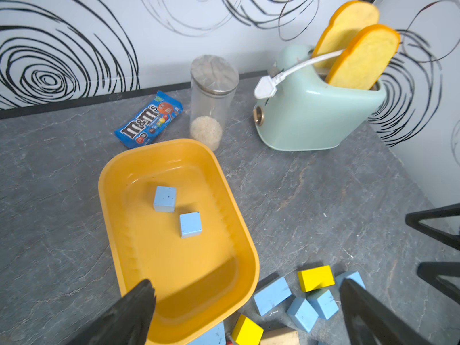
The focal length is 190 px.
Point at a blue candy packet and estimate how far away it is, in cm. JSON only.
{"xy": [149, 122], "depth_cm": 37.2}
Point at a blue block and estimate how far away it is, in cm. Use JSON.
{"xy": [274, 292], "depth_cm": 30.6}
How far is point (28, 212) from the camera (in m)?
0.271
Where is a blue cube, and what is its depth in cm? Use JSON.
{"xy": [189, 219], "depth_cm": 29.6}
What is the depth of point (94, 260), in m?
0.270
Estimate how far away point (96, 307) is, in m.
0.251
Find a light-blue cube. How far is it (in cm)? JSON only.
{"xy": [320, 298], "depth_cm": 30.8}
